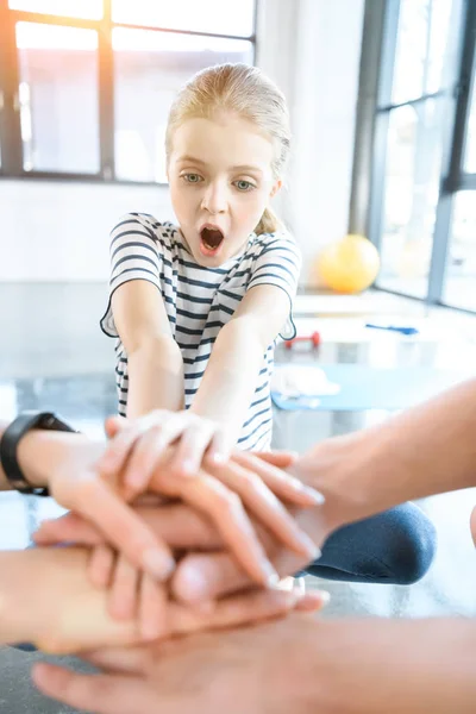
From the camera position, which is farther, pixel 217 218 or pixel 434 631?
pixel 217 218

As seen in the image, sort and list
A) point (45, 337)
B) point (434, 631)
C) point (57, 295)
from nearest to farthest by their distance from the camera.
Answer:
point (434, 631) < point (45, 337) < point (57, 295)

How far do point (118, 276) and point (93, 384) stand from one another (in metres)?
1.53

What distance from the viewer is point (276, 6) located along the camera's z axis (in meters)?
5.42

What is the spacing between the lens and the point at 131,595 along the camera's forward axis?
0.51 m

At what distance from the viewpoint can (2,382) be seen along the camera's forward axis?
2.49 metres

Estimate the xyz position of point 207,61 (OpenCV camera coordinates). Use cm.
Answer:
(-29, -279, 581)

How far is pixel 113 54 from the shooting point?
5336 mm

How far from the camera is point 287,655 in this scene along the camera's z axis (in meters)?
0.44

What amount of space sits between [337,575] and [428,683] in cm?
60

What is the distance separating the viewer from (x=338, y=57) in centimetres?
539

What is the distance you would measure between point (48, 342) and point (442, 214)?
10.0ft

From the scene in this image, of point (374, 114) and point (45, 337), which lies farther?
point (374, 114)

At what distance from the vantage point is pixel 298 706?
0.40m

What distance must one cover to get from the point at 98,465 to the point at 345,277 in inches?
191

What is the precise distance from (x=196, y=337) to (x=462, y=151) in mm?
4006

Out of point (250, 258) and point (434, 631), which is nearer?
point (434, 631)

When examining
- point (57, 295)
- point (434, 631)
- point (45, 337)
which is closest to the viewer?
point (434, 631)

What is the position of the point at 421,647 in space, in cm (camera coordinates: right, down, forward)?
(13, 20, 43)

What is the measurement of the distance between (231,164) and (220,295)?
0.23m

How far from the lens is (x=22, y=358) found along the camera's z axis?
2902 millimetres

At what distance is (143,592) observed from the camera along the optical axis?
51 cm

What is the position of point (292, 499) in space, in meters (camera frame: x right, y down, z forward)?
(0.05, 0.14, 0.62)
